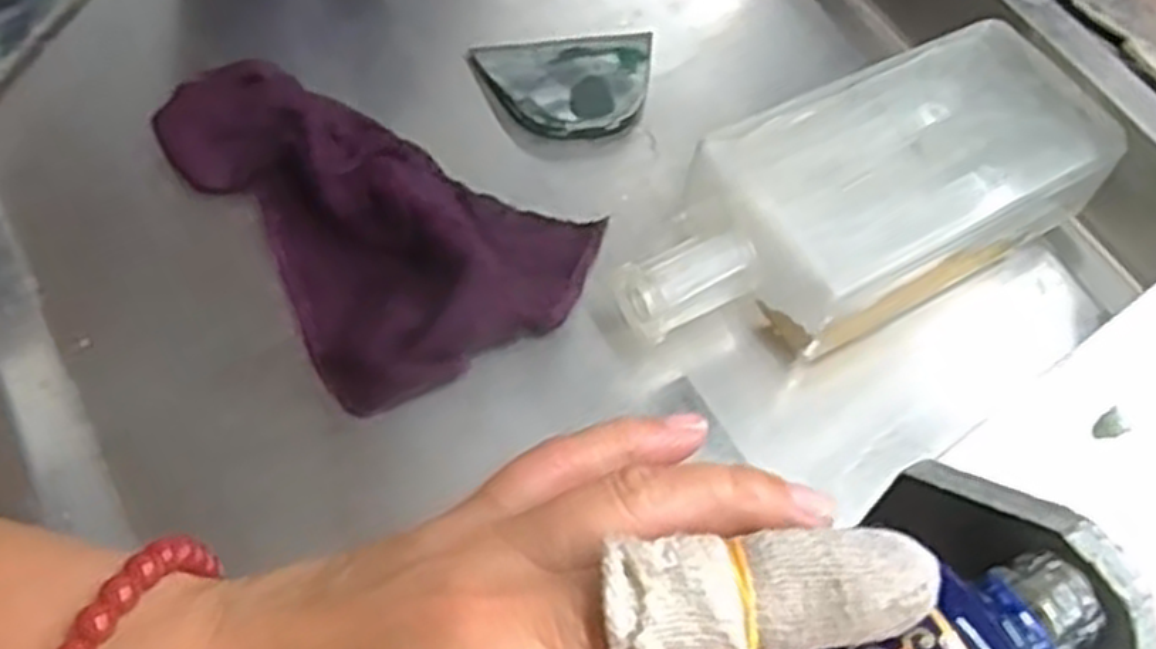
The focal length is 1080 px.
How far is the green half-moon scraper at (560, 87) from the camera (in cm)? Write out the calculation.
Opposite edges: (469, 64), (652, 50)
Physical size ~ 8.3 cm
Apparent size = sqrt((652 - 469)**2 + (64 - 50)**2) = 184 px
Distance from the camera = focal length * physical size / apparent size = 1080 * 8.3 / 184 = 48.7 cm
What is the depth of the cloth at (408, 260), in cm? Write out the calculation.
Opposite edges: (153, 120), (569, 318)
Physical size ~ 18.2 cm
Apparent size = sqrt((569 - 153)**2 + (318 - 120)**2) = 461 px
Distance from the camera = focal length * physical size / apparent size = 1080 * 18.2 / 461 = 42.6 cm
